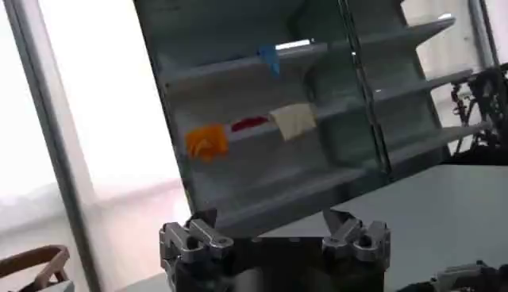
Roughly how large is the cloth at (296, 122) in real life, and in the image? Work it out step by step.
True size ≈ 15.4 cm
Edges: (288, 105), (301, 133)
Apparent size = √((301 - 288)² + (133 - 105)²) = 31 px
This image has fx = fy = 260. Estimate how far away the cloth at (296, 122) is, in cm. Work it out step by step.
Distance = focal length · true size / apparent size = 260 · 15.4 / 31 = 129.2 cm
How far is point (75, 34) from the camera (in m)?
1.61
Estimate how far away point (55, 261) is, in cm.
124.9
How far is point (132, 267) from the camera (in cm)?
162.9
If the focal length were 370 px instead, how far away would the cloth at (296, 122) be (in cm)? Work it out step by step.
Distance = focal length · true size / apparent size = 370 · 15.4 / 31 = 183.8 cm
